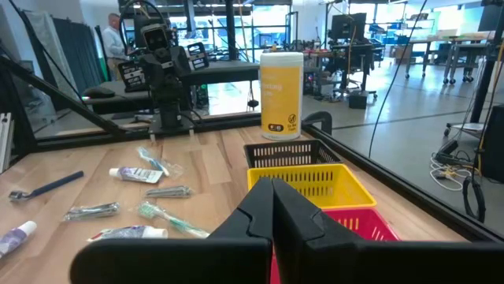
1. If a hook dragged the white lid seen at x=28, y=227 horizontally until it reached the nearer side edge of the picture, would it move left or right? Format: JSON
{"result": "left"}
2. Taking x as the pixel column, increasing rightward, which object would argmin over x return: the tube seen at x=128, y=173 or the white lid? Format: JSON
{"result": "the white lid"}
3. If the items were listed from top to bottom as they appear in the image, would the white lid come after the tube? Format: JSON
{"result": "yes"}
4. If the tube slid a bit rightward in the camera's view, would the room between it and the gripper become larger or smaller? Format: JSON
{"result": "smaller"}
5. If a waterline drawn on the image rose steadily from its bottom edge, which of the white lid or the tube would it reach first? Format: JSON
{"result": "the white lid"}
